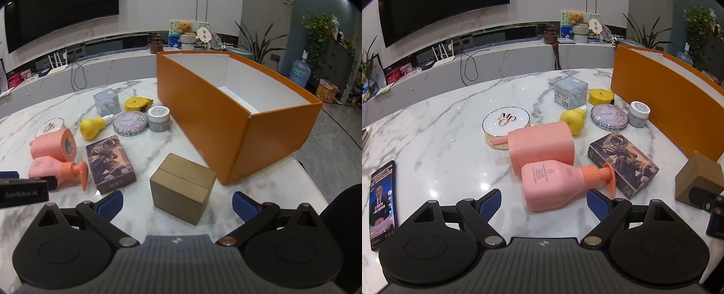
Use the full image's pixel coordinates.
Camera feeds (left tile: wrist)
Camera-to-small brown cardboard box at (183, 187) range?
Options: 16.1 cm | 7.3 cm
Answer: 16.1 cm
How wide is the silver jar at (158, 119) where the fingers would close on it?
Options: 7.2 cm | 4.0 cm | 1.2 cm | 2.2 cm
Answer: 4.0 cm
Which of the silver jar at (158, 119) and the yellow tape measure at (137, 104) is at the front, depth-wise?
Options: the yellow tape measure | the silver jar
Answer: the silver jar
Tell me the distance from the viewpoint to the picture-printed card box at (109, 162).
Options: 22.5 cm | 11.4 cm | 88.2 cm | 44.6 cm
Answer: 22.5 cm
